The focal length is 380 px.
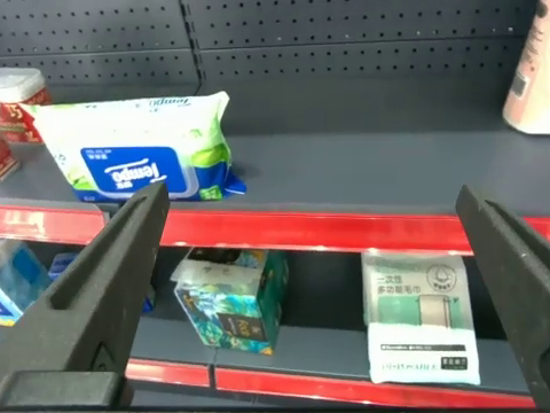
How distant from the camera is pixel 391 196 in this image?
37.9cm

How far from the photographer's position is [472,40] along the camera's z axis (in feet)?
1.750

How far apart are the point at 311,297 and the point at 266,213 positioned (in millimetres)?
455

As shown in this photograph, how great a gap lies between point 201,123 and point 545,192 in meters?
0.328

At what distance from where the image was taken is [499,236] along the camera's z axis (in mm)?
99

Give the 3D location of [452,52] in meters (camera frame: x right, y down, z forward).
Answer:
(0.258, -0.224, 0.548)

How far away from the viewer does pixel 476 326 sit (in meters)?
0.693

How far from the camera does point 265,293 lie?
0.636 metres

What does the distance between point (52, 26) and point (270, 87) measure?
37.4cm

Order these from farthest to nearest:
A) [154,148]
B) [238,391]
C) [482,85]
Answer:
[238,391]
[482,85]
[154,148]

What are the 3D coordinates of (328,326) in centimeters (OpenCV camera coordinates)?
(10.4, 23.7, 74.3)

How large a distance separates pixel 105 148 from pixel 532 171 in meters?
0.425

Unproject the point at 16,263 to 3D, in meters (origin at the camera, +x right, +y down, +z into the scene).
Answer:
(-0.439, 0.097, 0.653)

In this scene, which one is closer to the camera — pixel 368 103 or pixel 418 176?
pixel 418 176

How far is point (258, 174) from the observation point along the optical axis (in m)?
0.431

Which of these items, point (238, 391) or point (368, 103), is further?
point (238, 391)

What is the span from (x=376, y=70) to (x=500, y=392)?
1.844 ft

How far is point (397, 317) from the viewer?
66.4 centimetres

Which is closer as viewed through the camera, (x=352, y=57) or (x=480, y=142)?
(x=480, y=142)

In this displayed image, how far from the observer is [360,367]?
670 mm

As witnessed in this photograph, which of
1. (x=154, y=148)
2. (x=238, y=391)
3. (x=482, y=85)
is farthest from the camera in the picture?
(x=238, y=391)

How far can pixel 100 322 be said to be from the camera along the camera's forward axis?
0.263 ft

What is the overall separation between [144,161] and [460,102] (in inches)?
15.62
